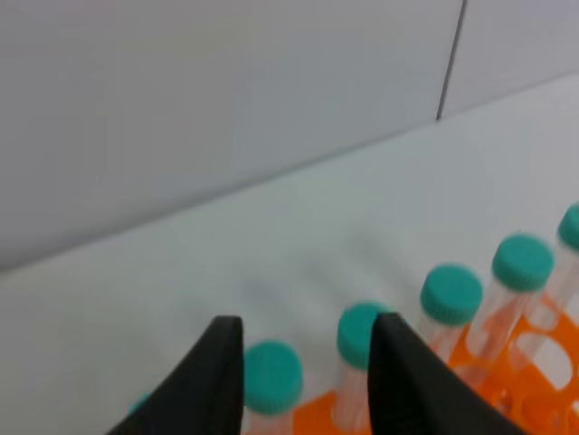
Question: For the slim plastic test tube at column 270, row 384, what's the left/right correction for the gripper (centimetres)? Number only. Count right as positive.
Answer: -1.1

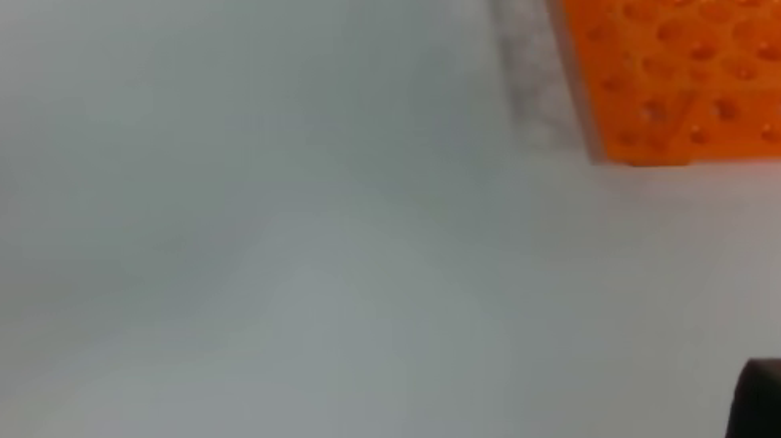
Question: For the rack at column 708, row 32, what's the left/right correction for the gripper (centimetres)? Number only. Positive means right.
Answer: 17.9

